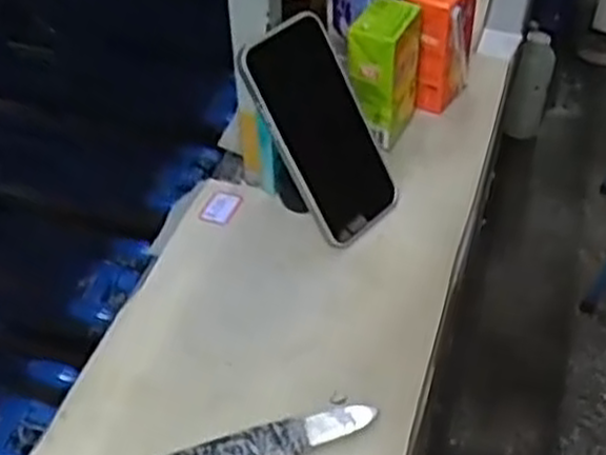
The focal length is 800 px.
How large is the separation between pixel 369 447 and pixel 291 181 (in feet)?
0.698

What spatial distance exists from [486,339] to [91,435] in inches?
38.77

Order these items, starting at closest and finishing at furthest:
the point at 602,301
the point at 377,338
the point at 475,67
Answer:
the point at 377,338 → the point at 475,67 → the point at 602,301

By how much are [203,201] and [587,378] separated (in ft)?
3.099

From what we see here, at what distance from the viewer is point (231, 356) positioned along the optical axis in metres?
0.550

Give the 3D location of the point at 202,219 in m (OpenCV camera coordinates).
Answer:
(-0.076, -0.005, 0.644)

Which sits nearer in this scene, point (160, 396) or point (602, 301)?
point (160, 396)

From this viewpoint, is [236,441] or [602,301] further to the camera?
[602,301]

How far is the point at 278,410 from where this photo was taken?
511mm

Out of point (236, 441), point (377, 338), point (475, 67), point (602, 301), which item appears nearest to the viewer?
point (236, 441)

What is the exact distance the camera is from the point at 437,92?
72.2 cm

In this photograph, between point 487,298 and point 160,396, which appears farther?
point 487,298

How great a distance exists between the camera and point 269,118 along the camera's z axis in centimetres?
57.3

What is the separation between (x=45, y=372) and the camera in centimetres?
62.0

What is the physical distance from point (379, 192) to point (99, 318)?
0.250m

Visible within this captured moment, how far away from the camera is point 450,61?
702 mm

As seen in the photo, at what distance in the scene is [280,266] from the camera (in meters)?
0.607

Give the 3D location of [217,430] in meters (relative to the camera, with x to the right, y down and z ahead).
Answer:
(-0.052, 0.128, 0.506)

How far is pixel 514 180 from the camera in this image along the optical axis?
68.52 inches

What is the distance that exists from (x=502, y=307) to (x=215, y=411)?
1.007 meters

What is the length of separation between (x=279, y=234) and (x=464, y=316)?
840 millimetres

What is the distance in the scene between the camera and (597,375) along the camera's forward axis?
135.4 centimetres

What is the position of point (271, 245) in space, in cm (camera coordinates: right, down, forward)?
(-2.2, 1.5, 62.4)
